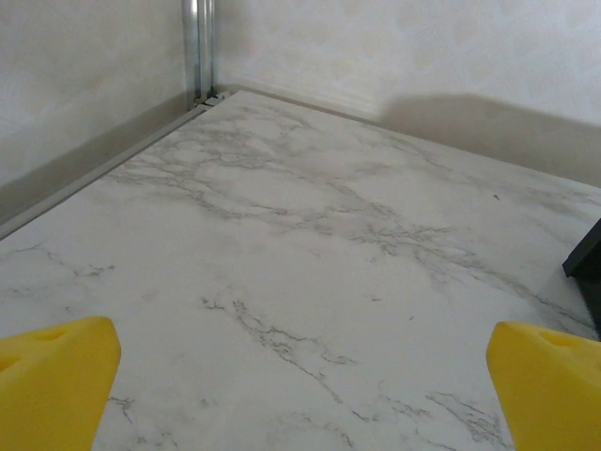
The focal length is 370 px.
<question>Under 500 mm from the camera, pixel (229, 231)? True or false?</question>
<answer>true</answer>
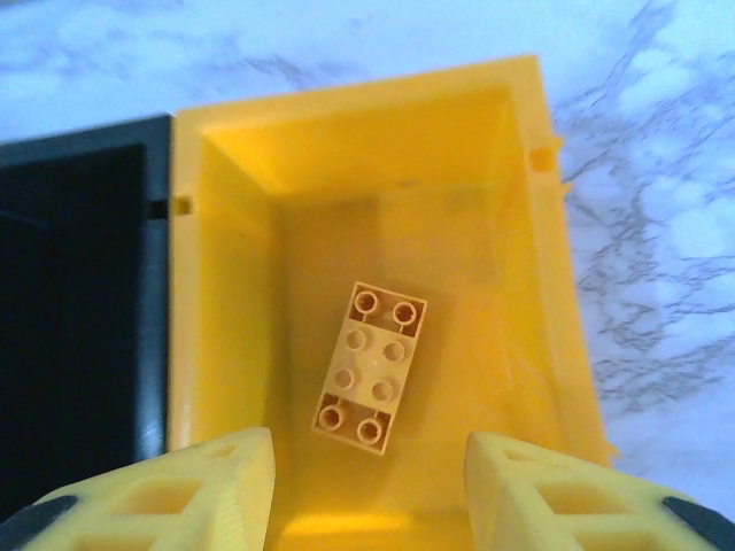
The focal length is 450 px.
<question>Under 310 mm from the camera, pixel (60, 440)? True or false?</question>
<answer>true</answer>
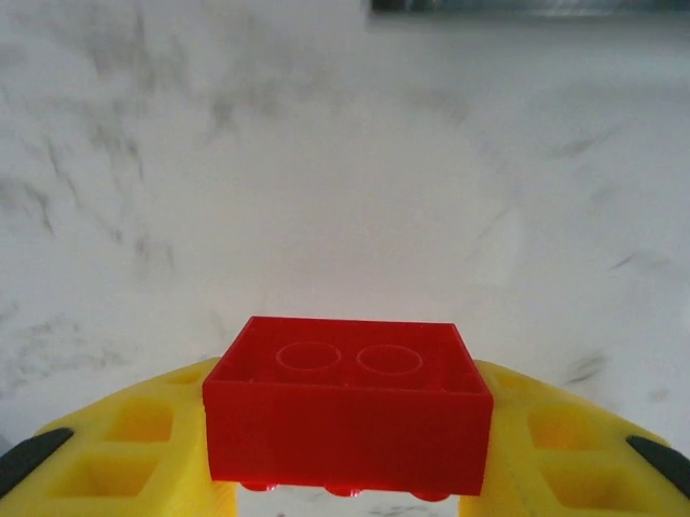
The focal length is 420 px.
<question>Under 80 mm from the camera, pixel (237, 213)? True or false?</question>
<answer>false</answer>
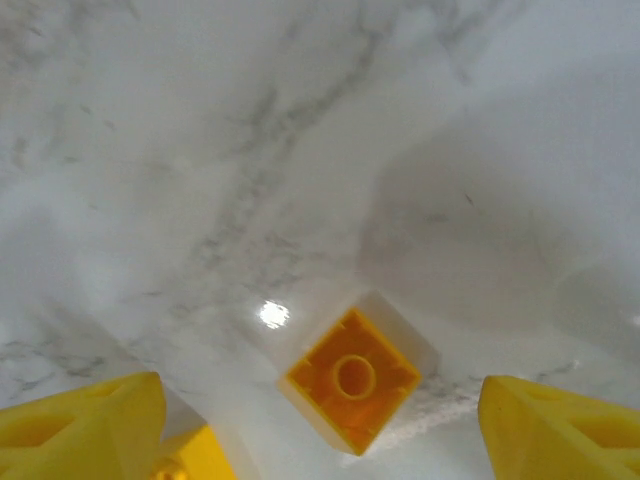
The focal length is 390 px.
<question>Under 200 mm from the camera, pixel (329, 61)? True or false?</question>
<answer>true</answer>
